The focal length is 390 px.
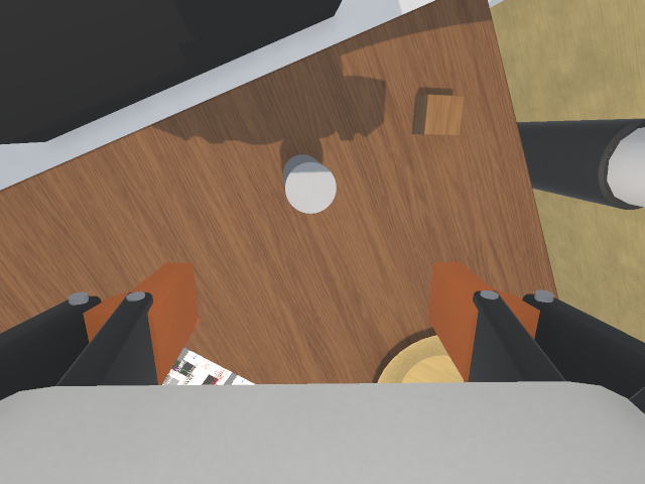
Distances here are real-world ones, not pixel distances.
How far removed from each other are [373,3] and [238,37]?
36.6 centimetres

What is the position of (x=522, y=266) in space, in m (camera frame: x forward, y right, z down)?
(0.422, 0.218, 0.027)

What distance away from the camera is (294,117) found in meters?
0.352

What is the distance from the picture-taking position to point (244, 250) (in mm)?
381

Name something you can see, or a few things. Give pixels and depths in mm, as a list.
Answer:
- block [437,115]: 334 mm
- cylinder [308,184]: 281 mm

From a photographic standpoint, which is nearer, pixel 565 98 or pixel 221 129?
pixel 221 129

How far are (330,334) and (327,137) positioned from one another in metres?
0.205

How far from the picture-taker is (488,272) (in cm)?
41.9

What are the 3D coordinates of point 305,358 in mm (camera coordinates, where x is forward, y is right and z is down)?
(422, -18, 127)

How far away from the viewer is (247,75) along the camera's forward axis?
912mm

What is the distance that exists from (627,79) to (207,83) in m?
0.823

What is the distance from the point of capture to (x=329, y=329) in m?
0.416

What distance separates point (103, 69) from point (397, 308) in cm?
55.2

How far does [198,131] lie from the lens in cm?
34.6

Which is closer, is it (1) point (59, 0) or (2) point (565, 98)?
(1) point (59, 0)

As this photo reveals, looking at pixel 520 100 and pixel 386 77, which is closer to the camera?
pixel 386 77

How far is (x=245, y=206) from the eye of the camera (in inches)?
14.52

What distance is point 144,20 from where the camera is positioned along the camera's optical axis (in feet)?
1.559
